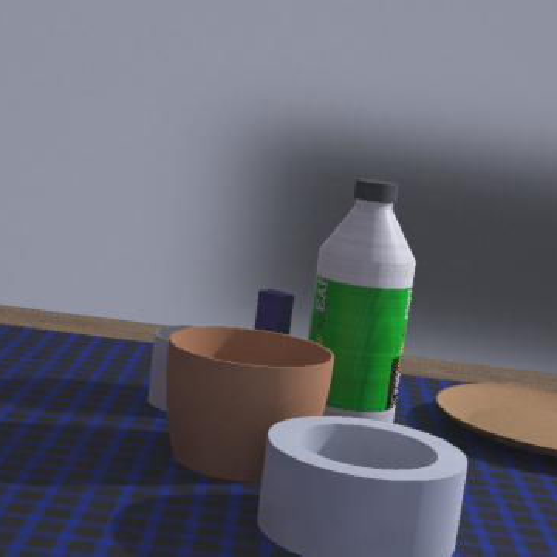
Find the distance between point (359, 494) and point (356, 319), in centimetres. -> 24.7
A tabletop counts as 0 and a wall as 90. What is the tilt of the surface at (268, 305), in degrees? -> 90
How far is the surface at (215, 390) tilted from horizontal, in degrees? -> 87
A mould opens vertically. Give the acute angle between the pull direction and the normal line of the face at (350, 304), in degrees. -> 90
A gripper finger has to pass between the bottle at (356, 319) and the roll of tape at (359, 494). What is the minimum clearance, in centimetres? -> 13.7
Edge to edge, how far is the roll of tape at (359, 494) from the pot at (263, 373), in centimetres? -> 1.6
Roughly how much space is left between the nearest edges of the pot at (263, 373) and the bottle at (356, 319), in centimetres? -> 6.0
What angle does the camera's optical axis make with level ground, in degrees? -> 9
